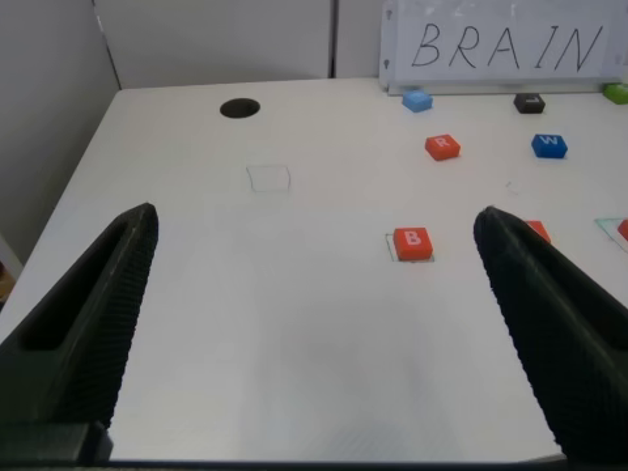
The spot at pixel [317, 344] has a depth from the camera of 34 centimeters.
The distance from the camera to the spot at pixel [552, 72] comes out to 64 centimeters.
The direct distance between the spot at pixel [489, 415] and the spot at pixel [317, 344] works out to 13 centimeters.
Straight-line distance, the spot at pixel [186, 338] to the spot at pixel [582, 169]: 48 centimeters.
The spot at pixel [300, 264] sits 40 centimeters from the camera.
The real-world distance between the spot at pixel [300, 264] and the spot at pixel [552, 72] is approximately 50 centimeters.
